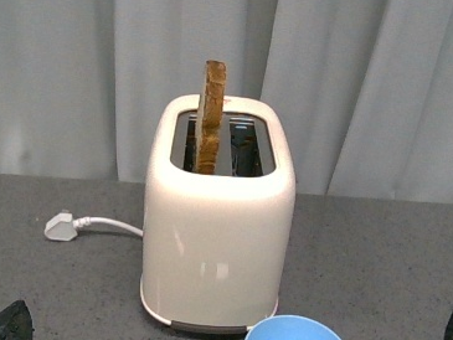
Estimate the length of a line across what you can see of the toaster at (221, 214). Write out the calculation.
Physical size ≈ 12.5 cm
Edges: (144, 210), (291, 219)
Size in the image = √((291 − 144)² + (219 − 210)²) = 147 px
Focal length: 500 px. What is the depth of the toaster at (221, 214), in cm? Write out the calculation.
Distance from the camera = focal length × physical size ÷ size in the image = 500 × 12.5 ÷ 147 = 42.5 cm
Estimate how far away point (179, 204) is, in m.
0.399
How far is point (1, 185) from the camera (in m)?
0.704
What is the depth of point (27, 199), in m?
0.677
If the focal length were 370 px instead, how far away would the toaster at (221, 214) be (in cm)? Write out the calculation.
Distance from the camera = focal length × physical size ÷ size in the image = 370 × 12.5 ÷ 147 = 31.5 cm
